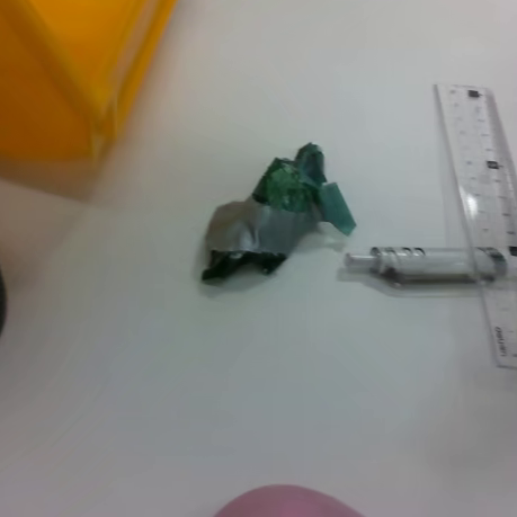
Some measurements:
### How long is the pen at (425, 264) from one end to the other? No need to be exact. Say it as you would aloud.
seven centimetres

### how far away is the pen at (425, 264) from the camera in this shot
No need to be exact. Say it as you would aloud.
twenty-eight centimetres

